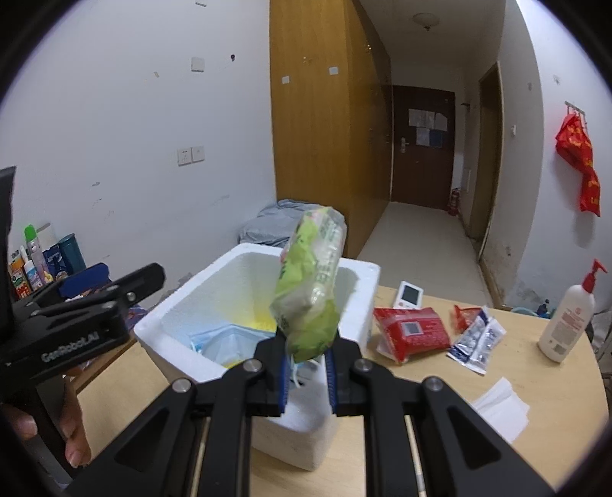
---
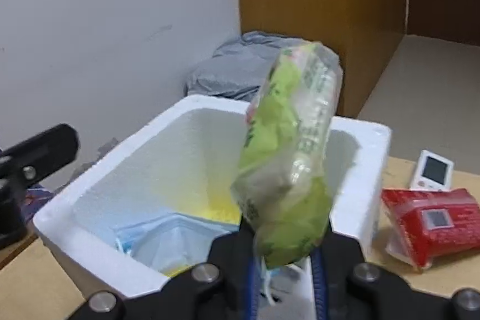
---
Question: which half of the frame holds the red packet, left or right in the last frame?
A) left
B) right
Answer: B

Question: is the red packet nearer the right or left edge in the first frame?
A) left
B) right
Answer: B

